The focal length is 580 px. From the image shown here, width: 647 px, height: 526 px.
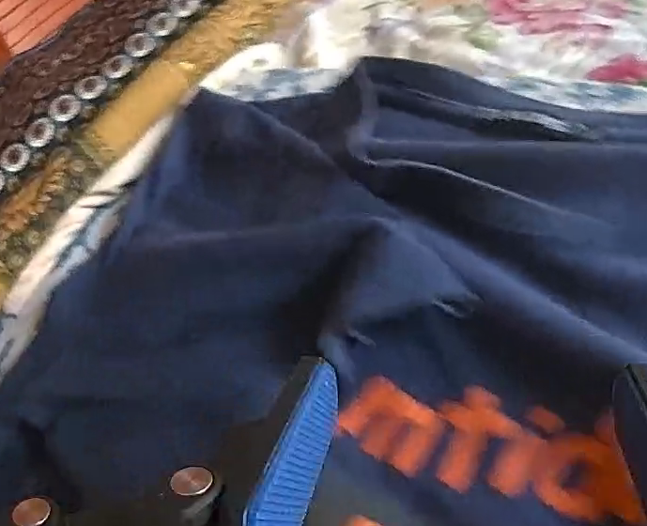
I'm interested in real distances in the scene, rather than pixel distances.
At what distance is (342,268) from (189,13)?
0.225 m

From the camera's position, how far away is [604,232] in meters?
0.187

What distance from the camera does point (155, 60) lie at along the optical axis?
324mm

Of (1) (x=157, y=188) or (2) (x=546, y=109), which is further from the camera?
(1) (x=157, y=188)

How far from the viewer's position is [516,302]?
179 millimetres

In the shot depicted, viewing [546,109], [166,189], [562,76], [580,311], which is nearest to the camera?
[580,311]

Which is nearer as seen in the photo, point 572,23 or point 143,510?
point 143,510

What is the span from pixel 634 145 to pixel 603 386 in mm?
107

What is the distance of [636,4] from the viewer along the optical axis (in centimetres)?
77.5

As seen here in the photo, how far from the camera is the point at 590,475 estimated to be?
5.59 inches

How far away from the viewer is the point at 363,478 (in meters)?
0.169

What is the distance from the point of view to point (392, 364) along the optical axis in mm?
193

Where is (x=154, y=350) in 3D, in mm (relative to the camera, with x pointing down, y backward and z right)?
(35, -227, -70)

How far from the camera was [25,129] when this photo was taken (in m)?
0.293

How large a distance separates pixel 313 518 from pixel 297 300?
75mm

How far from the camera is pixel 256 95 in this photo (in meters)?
0.355

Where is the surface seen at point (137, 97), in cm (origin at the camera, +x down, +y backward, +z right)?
(-9.3, -32.0, -11.3)

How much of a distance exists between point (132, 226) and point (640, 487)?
0.253 metres

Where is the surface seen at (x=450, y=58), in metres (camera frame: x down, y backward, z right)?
(-0.303, -0.806, 0.180)

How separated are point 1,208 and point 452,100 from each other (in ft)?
0.811

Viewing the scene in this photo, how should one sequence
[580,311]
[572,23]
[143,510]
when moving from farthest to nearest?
1. [572,23]
2. [580,311]
3. [143,510]

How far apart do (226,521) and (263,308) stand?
0.133m
